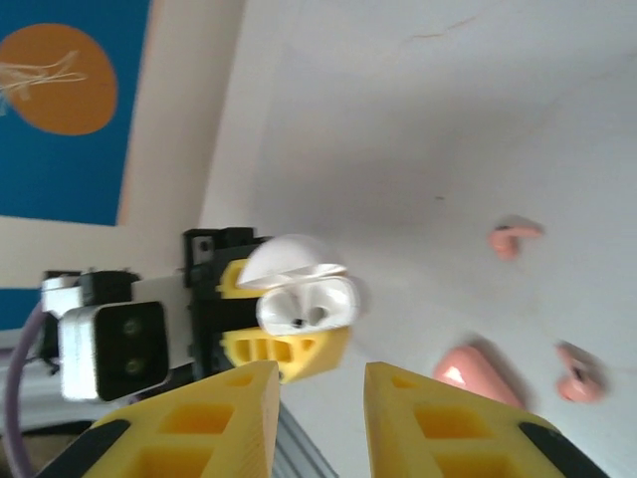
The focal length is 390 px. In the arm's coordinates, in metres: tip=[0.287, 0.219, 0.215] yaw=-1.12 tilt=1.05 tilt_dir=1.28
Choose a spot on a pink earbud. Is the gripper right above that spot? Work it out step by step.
Pink earbud: at (575, 387)
Spot straight below the gripper: (605, 337)
Gap right in the image ≈ -0.013 m
Gap up in the image ≈ -0.027 m
Image right, in the arm's axes = (cos(yaw), sin(yaw)) = (cos(-1.12), sin(-1.12)) = (0.436, -0.900)
Image up, in the arm's axes = (-sin(yaw), cos(yaw)) = (0.900, 0.436)
Move = gap right × image right + gap up × image up = -0.013 × (0.436, -0.900) + (-0.027) × (0.900, 0.436) = (-0.030, 0.000) m
Target = tip + move = (0.287, 0.219) + (-0.030, 0.000) = (0.257, 0.219) m
Distance to move = √((-0.030)² + 0.000²) = 0.030 m
Lined up (within 0.02 m)? 0.030 ≥ 0.02, so no
